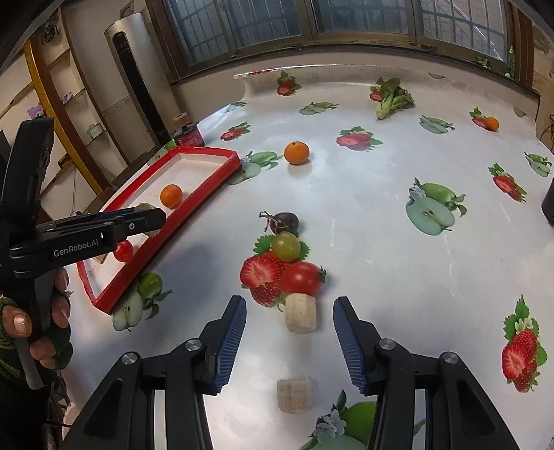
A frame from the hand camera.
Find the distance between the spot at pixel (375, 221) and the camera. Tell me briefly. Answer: The camera depth at the spot at pixel (375, 221) is 22.2cm.
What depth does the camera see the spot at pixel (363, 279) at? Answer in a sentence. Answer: The distance from the camera to the spot at pixel (363, 279) comes out to 18.3cm.
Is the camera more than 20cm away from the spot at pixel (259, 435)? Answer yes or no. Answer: No
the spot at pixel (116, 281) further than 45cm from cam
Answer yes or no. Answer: No
